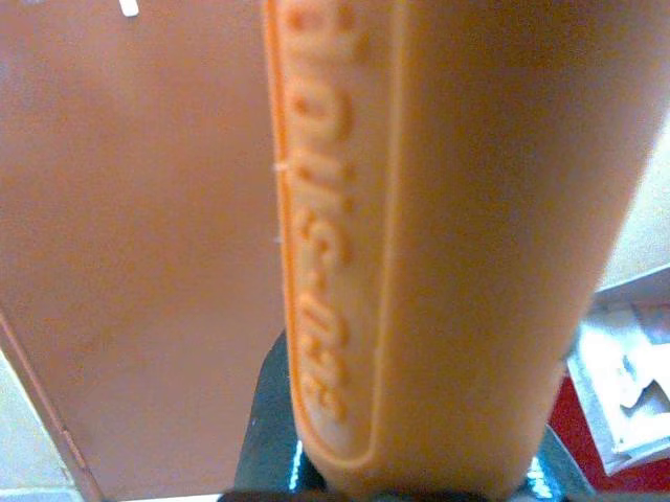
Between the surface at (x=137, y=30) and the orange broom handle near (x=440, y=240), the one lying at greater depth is the surface at (x=137, y=30).
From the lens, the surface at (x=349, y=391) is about 6.1cm away.
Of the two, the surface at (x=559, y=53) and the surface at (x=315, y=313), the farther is the surface at (x=315, y=313).
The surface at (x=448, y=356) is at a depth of 5.3cm.
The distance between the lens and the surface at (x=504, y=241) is 4.7cm.
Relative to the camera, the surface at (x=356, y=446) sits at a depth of 6.2cm.
